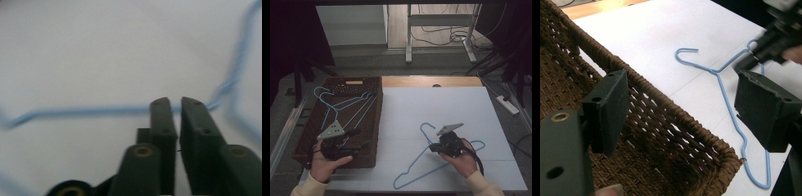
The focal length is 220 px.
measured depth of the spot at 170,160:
3 inches.
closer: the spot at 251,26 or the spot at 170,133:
The spot at 170,133.
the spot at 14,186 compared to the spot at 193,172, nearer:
The spot at 193,172.
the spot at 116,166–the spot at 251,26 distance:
5 inches.
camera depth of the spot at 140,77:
6 inches.
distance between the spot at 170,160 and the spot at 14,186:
5 inches.
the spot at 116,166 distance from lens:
5 inches.
